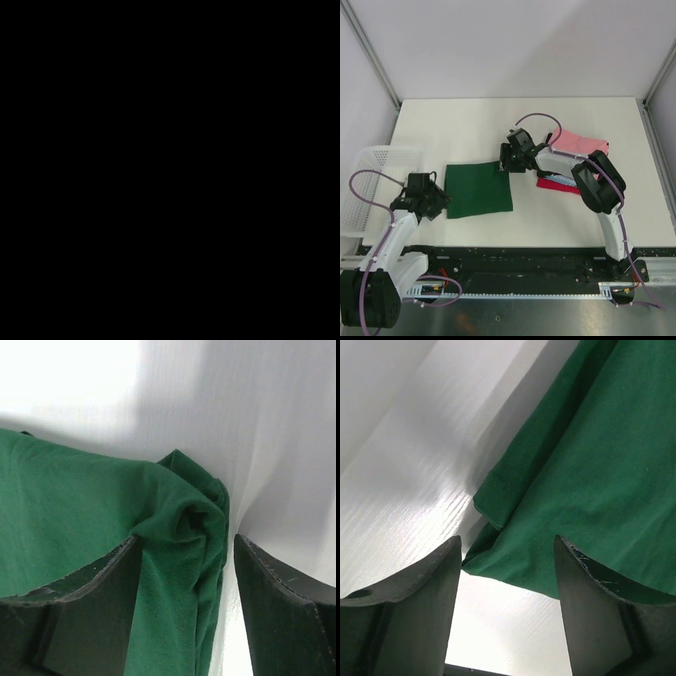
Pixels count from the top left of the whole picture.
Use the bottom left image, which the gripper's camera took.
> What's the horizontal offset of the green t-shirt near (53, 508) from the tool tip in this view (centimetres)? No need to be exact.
Left 9 centimeters
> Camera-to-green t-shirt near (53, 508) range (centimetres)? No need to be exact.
19 centimeters
